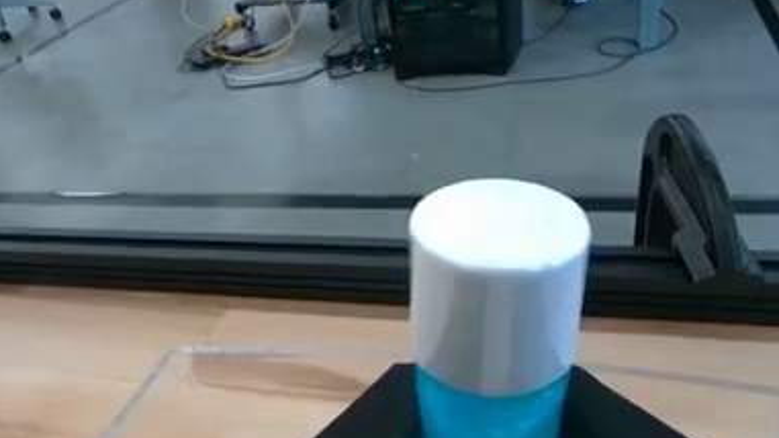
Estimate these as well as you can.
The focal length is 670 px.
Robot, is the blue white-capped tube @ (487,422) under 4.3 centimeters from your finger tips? yes
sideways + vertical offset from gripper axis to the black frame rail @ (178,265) To center the black frame rail @ (178,265) on the tool axis, the gripper moves 11.6 centimeters left and 4.0 centimeters down.
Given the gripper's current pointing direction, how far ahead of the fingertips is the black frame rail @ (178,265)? The black frame rail @ (178,265) is 17.6 centimeters ahead.
